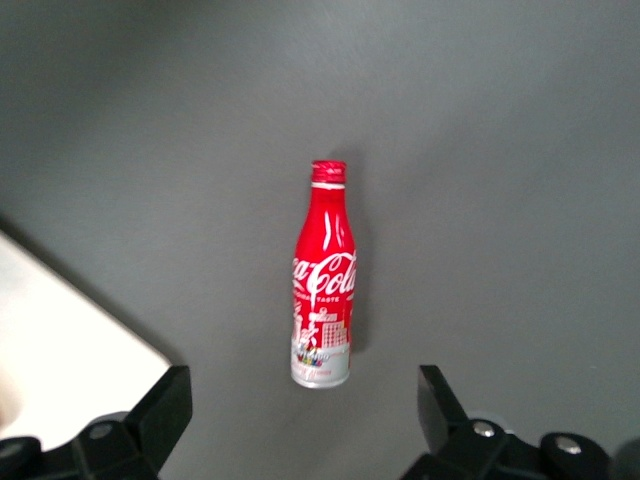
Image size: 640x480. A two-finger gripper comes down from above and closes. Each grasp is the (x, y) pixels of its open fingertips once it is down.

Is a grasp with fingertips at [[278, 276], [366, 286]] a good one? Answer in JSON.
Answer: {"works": true}

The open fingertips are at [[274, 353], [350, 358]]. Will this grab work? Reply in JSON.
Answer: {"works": false, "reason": "off_balance"}

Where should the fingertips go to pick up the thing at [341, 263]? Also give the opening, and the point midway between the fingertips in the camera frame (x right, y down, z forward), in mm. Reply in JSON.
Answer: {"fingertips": [[280, 271], [366, 273]], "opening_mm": 71, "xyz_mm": [-1, 27, 321]}

